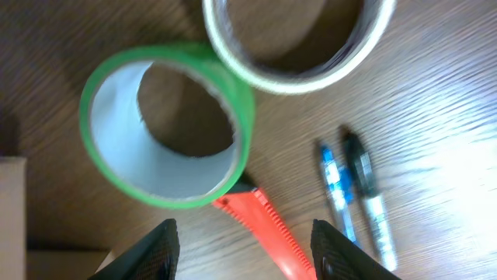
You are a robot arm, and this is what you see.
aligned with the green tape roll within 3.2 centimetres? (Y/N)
N.
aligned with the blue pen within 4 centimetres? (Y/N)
N.
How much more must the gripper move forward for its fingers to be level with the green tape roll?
Roughly 6.4 centimetres.
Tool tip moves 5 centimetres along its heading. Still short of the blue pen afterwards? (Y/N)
Y.
